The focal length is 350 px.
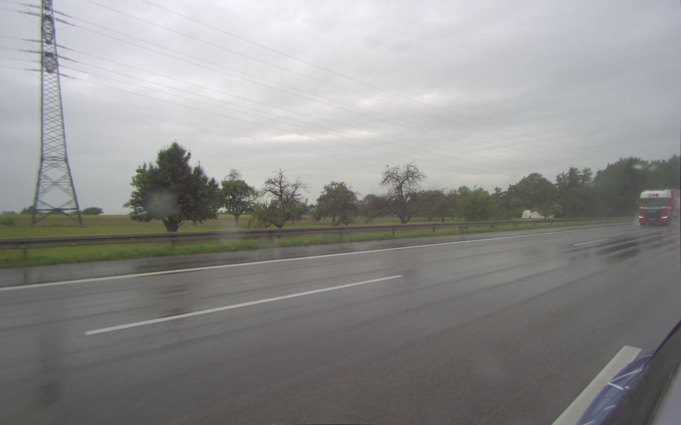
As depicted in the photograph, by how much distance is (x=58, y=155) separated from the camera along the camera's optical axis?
5467cm

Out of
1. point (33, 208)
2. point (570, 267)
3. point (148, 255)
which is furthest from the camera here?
point (33, 208)

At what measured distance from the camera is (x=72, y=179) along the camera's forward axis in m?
55.1

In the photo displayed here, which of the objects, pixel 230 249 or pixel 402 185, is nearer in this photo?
pixel 230 249

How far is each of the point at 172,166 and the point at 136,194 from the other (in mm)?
4027

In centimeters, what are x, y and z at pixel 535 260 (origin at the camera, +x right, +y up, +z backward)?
(575, -144, -1012)

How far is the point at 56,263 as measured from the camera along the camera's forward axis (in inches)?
388

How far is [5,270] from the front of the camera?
944cm

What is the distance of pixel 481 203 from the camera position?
192 feet

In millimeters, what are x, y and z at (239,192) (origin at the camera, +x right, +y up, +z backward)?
(-14206, 2287, -52130)

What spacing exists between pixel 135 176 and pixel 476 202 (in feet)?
172

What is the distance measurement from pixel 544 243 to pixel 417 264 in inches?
346

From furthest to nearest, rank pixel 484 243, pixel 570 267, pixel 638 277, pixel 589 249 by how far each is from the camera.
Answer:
pixel 484 243
pixel 589 249
pixel 570 267
pixel 638 277

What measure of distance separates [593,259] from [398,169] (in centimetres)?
3682

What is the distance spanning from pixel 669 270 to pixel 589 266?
1.58 metres

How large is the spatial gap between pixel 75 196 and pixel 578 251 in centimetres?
6513

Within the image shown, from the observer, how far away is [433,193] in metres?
45.3

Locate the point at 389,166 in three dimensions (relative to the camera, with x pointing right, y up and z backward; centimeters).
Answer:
(729, 539, -4754)

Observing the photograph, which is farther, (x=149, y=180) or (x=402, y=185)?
(x=402, y=185)

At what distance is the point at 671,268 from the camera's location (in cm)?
888

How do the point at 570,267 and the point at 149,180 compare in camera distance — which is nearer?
the point at 570,267

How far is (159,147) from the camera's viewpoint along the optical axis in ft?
95.9

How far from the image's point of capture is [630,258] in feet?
34.6
